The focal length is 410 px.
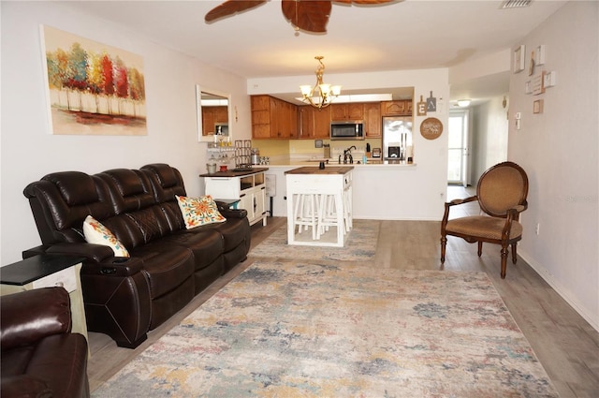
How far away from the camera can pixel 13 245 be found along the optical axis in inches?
113

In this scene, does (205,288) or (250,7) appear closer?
(250,7)

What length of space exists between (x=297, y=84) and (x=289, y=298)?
4.47 m

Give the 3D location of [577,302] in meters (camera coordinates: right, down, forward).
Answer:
(2.10, 0.78, 3.09)

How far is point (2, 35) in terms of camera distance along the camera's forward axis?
275 centimetres

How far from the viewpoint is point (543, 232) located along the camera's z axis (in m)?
3.93

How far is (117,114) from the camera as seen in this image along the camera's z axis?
3.84 meters

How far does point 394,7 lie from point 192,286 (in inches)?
112

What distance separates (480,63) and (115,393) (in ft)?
18.8

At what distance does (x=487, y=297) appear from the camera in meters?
3.31

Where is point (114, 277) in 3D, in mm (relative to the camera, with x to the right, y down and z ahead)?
(-1161, 494, 2568)

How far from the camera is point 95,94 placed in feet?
11.7

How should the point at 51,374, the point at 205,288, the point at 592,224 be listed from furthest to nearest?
1. the point at 205,288
2. the point at 592,224
3. the point at 51,374

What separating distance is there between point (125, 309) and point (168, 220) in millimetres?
1419

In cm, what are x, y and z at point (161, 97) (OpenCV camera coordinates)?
(-155, -113, 459)

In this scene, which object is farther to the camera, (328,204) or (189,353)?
(328,204)

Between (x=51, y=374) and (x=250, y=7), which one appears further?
(x=250, y=7)

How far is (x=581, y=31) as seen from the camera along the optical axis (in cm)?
314

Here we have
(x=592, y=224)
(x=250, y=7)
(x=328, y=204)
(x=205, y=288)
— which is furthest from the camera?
(x=328, y=204)

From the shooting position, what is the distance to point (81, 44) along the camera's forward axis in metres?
3.43

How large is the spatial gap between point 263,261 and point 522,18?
3500 mm

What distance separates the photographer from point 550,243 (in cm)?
372

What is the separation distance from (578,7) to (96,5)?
382 cm
